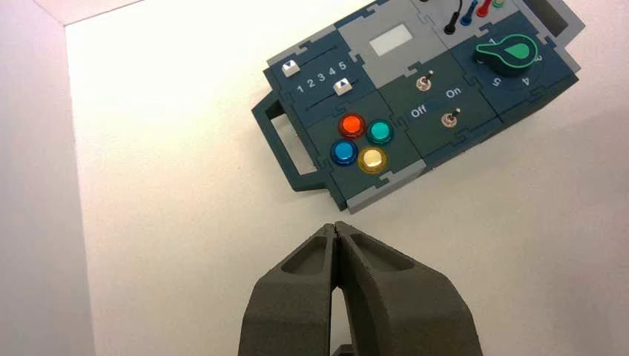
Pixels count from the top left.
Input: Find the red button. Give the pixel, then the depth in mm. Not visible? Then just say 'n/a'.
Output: (351,126), 368 millimetres
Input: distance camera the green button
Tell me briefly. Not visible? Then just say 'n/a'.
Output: Looks like 362 millimetres.
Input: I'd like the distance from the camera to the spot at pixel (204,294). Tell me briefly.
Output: Maybe 445 millimetres.
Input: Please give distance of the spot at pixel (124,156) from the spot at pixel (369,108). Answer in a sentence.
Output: I get 387 millimetres.
